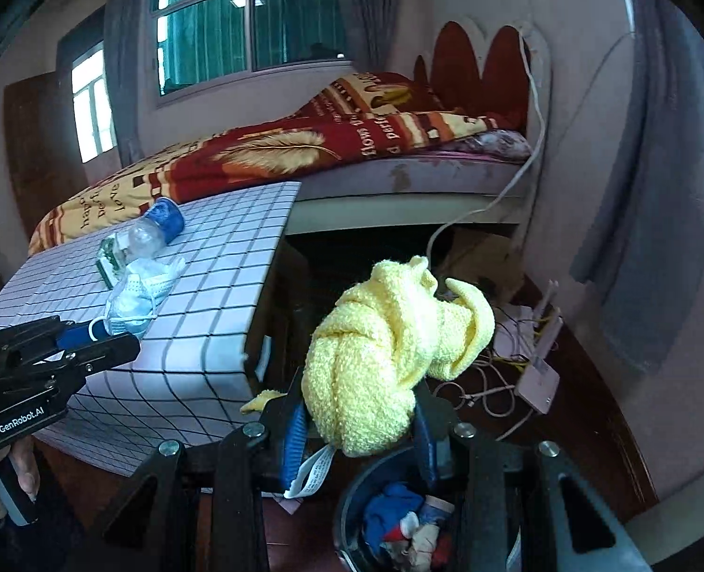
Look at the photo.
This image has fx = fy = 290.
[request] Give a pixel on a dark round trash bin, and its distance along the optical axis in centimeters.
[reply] (349, 517), 27.3 centimetres
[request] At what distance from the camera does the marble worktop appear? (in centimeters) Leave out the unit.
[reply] Not found.
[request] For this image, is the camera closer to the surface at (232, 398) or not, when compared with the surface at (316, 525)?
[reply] Yep.
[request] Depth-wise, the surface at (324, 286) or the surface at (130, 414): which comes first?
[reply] surface at (130, 414)
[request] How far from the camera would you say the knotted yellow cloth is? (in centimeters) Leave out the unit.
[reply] 8.4
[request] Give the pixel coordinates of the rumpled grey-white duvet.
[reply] No rumpled grey-white duvet visible.
